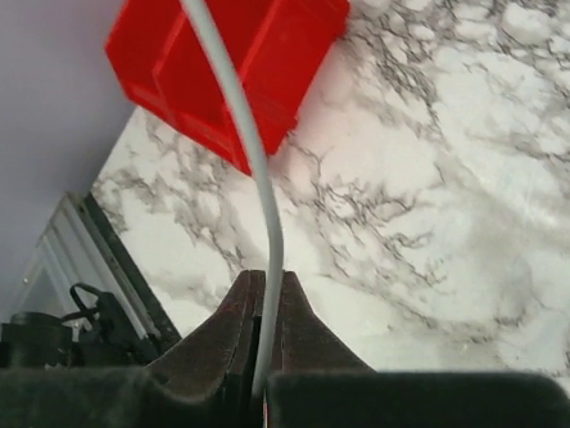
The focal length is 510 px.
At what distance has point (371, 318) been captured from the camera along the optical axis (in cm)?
35.4

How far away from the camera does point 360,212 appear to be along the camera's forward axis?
380mm

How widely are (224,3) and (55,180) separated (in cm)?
35.3

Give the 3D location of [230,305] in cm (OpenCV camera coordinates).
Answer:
(-1.2, 2.0, 11.1)

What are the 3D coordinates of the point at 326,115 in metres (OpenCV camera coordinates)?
(0.035, -0.083, 0.424)

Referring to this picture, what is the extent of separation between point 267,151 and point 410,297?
7.16 inches

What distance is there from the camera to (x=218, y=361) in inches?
3.18

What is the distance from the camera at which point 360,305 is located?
14.23 inches

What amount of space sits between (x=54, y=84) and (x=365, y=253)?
44.3cm

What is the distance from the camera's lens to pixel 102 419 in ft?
0.106

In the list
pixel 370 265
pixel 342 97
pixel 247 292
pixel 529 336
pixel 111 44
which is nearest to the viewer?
pixel 247 292

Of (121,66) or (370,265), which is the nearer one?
(370,265)

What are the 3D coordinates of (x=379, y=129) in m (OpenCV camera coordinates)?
(0.072, -0.065, 0.386)

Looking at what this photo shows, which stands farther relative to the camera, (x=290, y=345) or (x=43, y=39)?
(x=43, y=39)

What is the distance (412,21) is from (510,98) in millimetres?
109

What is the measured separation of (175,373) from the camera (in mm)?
74

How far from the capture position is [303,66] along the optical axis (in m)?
0.425

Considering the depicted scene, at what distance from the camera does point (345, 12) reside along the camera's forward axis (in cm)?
43.0

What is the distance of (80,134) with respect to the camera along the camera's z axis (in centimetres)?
65.0

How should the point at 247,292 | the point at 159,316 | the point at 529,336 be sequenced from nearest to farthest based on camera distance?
1. the point at 247,292
2. the point at 529,336
3. the point at 159,316

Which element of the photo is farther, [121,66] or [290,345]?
[121,66]

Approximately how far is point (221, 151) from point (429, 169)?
18.6 cm

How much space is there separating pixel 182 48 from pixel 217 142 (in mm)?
94
